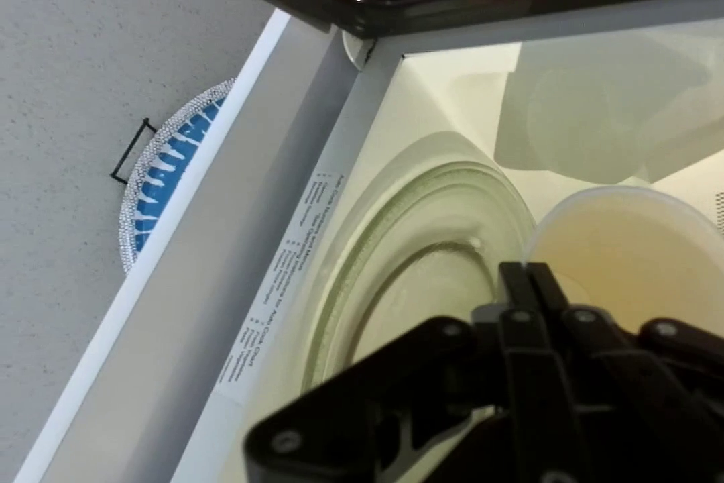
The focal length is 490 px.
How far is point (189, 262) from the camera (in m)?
0.239
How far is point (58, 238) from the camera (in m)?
0.619
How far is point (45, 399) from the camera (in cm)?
63.3
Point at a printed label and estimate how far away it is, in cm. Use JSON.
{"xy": [299, 242], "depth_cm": 25.3}
